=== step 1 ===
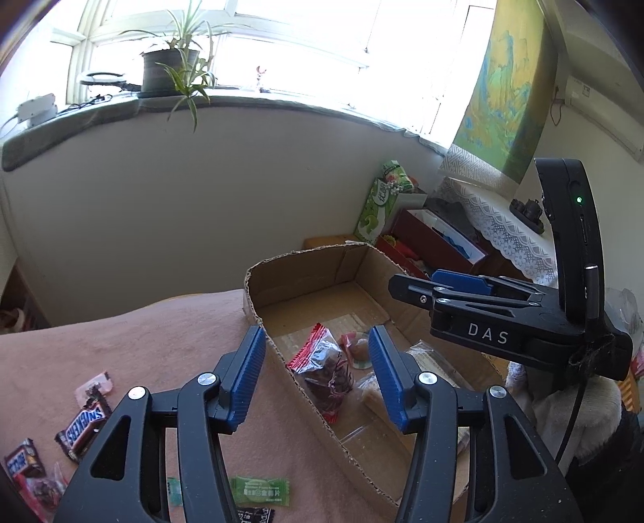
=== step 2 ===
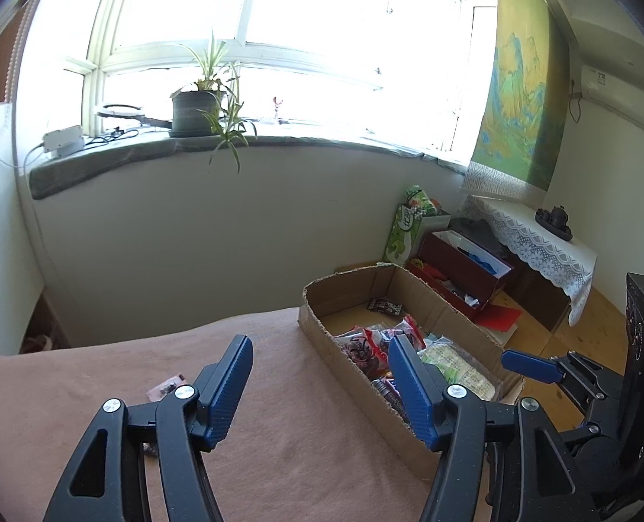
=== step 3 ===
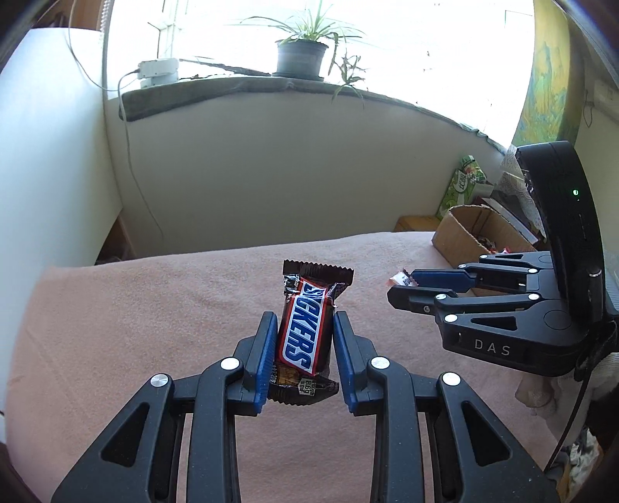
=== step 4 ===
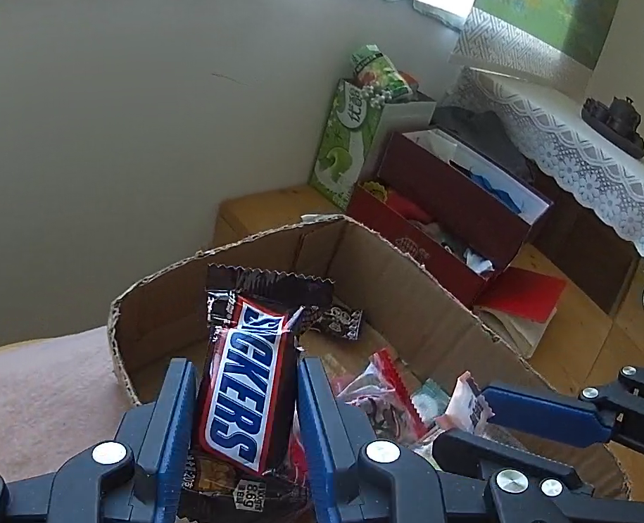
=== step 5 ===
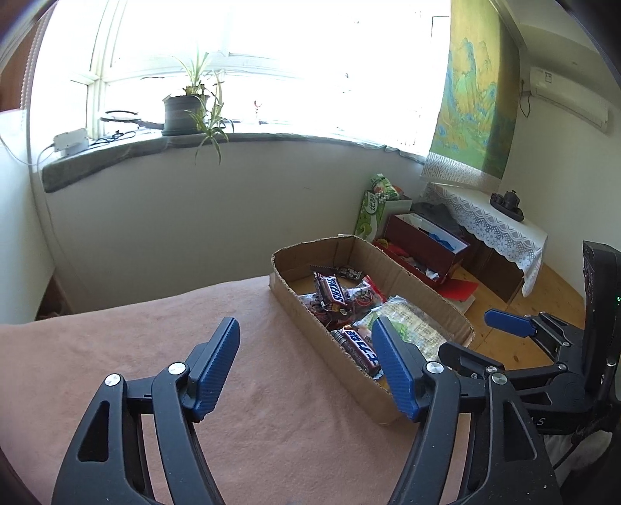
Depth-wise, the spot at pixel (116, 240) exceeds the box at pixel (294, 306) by 10.0 inches.
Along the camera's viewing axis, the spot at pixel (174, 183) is 21.9 inches out.
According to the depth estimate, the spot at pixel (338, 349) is 8.4 inches from the camera.
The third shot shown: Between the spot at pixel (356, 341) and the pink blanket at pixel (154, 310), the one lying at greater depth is the pink blanket at pixel (154, 310).
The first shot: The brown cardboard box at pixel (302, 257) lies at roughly 10.1 inches from the camera.
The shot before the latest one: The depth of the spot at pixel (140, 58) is 19.6 inches.
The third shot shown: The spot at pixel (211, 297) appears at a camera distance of 8.5 inches.
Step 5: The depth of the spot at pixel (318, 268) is 15.3 inches.
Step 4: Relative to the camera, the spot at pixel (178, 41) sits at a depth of 20.5 inches.
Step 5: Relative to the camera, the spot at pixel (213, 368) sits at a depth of 3.0 inches.
